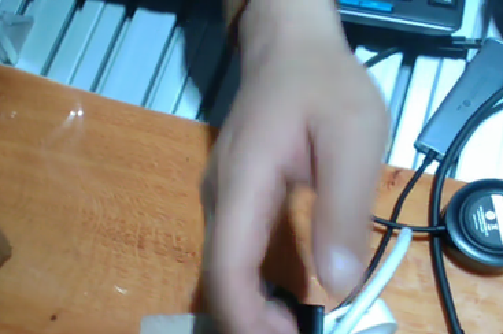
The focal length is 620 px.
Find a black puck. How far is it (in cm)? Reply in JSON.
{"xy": [492, 216], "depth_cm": 39.5}
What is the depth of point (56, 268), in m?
0.44
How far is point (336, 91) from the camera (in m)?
0.28
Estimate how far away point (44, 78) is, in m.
0.48
